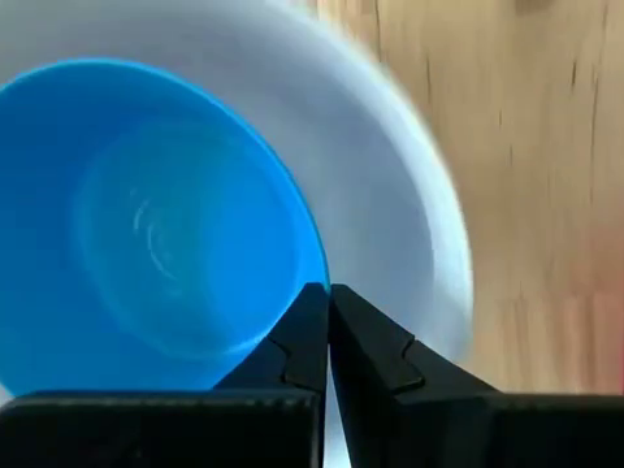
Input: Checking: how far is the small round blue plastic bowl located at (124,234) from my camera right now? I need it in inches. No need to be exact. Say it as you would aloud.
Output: six inches
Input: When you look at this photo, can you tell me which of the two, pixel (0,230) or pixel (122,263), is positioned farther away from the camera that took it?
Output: pixel (122,263)
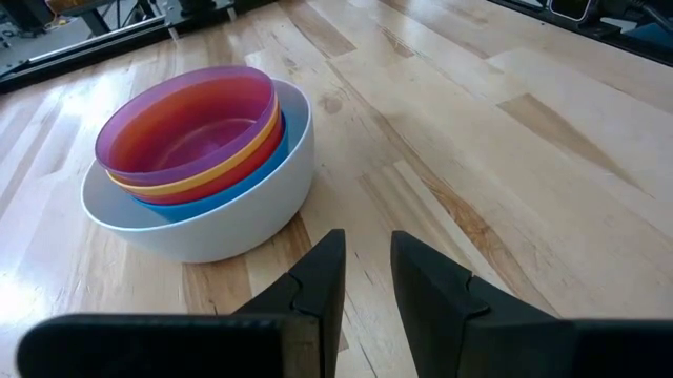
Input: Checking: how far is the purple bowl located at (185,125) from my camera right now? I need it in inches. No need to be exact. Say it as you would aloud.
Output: eleven inches
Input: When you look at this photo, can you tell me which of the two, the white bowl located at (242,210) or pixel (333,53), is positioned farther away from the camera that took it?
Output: pixel (333,53)
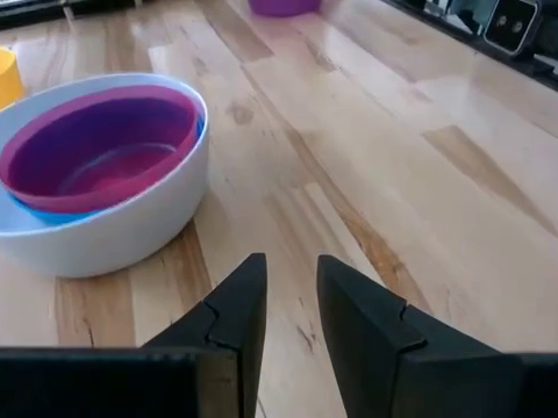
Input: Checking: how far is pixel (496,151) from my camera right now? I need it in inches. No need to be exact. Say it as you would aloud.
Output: eleven inches
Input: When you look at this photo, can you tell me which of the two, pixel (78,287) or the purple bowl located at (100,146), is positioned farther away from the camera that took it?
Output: the purple bowl located at (100,146)
